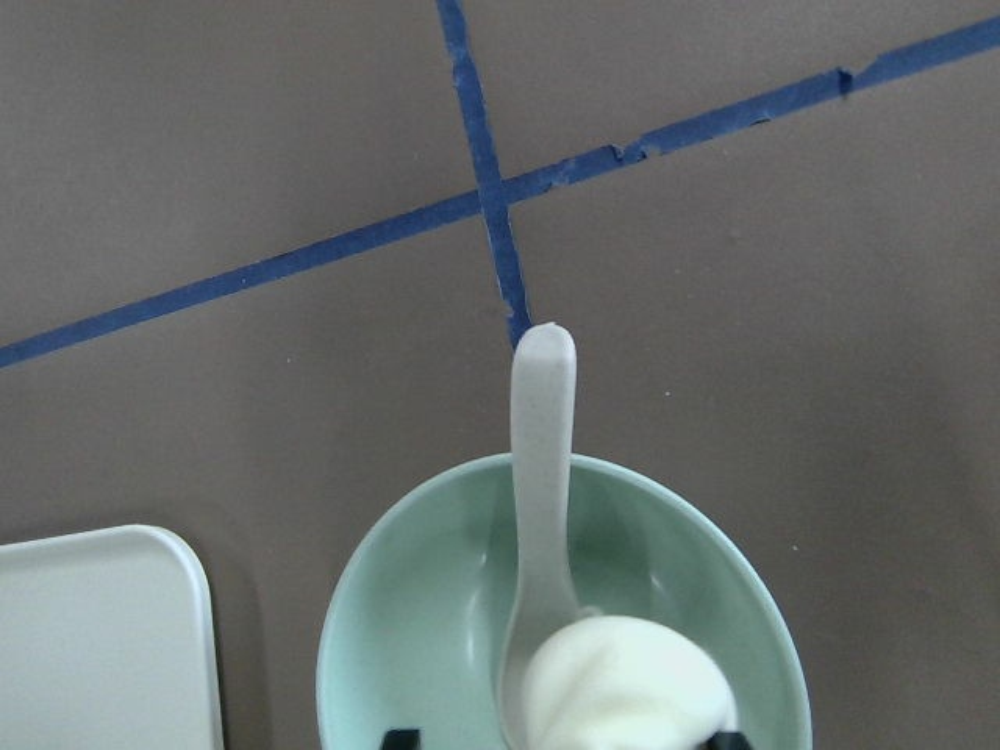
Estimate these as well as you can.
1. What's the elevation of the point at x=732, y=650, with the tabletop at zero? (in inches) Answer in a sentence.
Its height is 0.8 in.
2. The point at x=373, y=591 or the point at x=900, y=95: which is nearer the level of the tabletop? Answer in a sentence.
It's the point at x=900, y=95.
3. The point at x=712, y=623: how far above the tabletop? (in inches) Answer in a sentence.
Its height is 0.6 in.
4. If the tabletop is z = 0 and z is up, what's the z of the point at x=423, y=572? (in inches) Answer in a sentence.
It's 1.3 in up.
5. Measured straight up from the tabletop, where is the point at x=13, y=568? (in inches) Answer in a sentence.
It's 0.0 in up.
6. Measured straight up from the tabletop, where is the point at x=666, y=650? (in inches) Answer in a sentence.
Its height is 1.5 in.
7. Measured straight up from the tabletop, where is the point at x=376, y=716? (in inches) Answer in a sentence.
Its height is 1.5 in.
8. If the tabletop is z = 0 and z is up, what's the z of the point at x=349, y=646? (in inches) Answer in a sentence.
Its height is 1.9 in.
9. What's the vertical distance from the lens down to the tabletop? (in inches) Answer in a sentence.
It's 10.0 in up.
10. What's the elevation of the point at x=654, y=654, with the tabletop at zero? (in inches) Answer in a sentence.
It's 1.7 in up.
